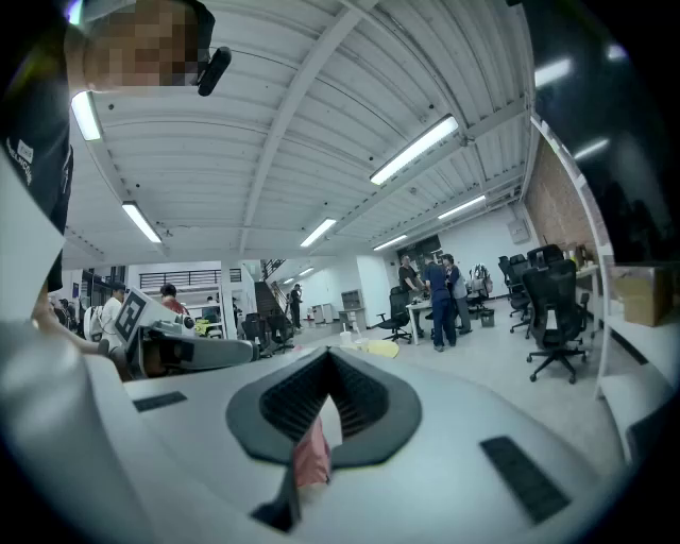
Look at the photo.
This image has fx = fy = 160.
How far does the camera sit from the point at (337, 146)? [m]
~1.718 m

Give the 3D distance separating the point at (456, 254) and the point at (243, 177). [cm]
~575.9 cm

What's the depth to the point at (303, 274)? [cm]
~507.9 cm

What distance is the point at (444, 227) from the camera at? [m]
~4.332 m

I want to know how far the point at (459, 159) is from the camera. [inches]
~80.1 in

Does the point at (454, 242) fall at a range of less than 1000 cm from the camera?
Yes

